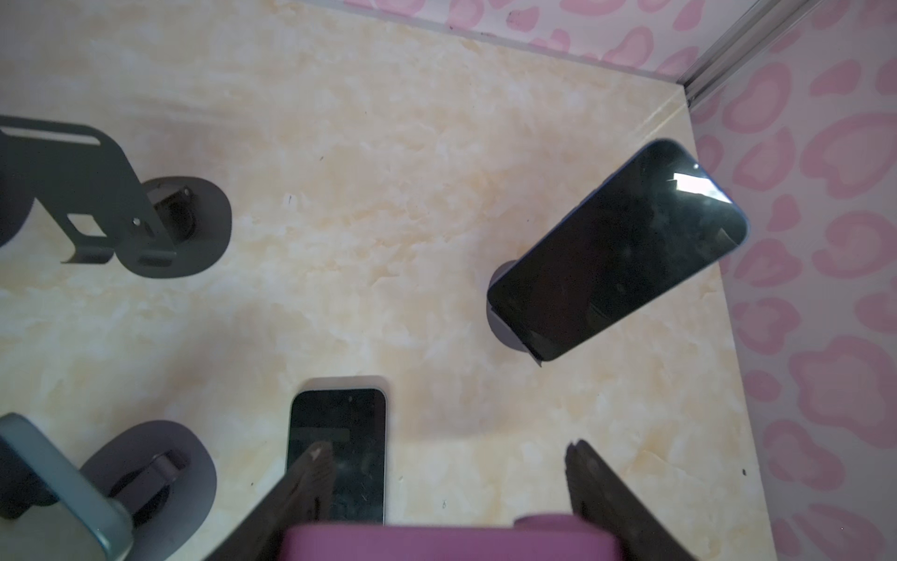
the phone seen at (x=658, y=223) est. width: 2.8 in
